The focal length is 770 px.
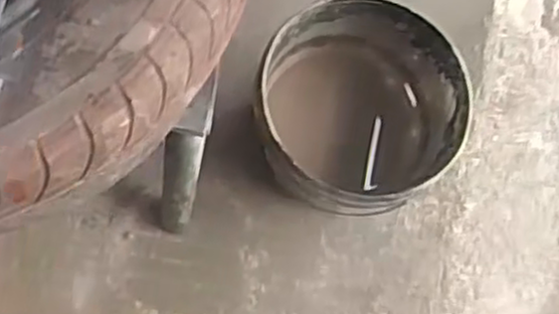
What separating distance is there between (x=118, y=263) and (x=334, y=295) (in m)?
0.385

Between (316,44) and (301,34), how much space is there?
0.126 metres

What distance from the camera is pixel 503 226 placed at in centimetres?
141.2

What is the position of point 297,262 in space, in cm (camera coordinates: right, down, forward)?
(3.3, 18.9, 137.5)

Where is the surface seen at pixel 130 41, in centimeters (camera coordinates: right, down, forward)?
(-9.6, -7.5, 49.6)

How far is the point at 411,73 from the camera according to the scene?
3.986 ft

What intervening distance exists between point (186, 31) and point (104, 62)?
0.059 metres

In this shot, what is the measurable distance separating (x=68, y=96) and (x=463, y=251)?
3.448 feet

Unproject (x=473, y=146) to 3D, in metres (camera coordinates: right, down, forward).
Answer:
(0.357, -0.019, 1.408)

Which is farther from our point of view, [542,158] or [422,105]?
[542,158]

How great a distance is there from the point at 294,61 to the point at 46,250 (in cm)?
54.7

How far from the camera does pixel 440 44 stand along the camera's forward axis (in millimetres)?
1131

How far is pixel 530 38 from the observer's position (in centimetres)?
139.9

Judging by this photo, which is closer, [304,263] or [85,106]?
[85,106]

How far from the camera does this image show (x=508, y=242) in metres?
1.411

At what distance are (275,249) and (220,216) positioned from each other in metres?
0.115

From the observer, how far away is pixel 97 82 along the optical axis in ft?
1.614

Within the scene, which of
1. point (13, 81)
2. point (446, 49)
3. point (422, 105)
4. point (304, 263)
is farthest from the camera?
point (304, 263)

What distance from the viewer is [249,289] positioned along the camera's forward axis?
138.0 cm

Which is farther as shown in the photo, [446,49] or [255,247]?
[255,247]

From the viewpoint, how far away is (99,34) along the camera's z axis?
0.492m

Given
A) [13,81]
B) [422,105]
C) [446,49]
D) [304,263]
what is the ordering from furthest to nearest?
[304,263]
[422,105]
[446,49]
[13,81]

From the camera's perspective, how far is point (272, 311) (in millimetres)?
1377
